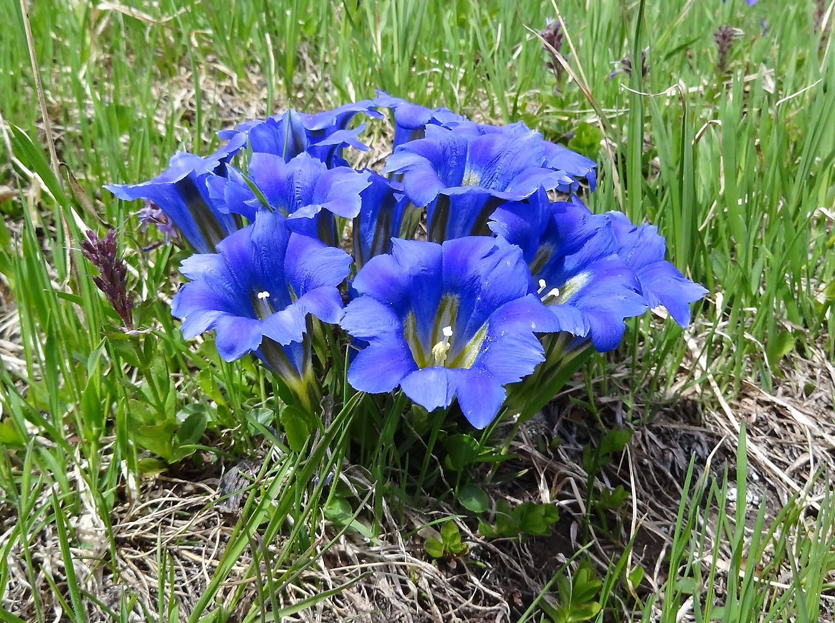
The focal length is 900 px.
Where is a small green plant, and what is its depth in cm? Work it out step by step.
Pixel: (520, 520)
Endpoints: (478, 526), (559, 514)
Apparent span = √((559 − 478)² + (526 − 514)²) = 82 px
True span ≈ 2.1 cm
Depth = focal length × true span ÷ apparent span = 900 × 2.1 ÷ 82 = 23.0 cm
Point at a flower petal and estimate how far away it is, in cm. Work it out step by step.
Pixel: (381, 367)
Endpoints: (348, 382), (410, 353)
Apparent span = √((410 − 348)² + (382 − 353)²) = 68 px
True span ≈ 1.4 cm
Depth = focal length × true span ÷ apparent span = 900 × 1.4 ÷ 68 = 18.5 cm
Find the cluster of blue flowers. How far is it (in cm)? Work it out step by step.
Pixel: (408, 252)
Endpoints: (112, 189), (700, 289)
Apparent span = √((700 − 112)² + (289 − 189)²) = 596 px
True span ≈ 14.1 cm
Depth = focal length × true span ÷ apparent span = 900 × 14.1 ÷ 596 = 21.3 cm
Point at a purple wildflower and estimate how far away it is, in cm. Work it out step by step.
Pixel: (109, 272)
Endpoints: (90, 230), (131, 328)
Apparent span = √((131 − 90)² + (328 − 230)²) = 106 px
True span ≈ 2.6 cm
Depth = focal length × true span ÷ apparent span = 900 × 2.6 ÷ 106 = 22.1 cm
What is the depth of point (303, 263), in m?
0.20
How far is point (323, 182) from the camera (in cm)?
21.4
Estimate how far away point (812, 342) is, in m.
0.30
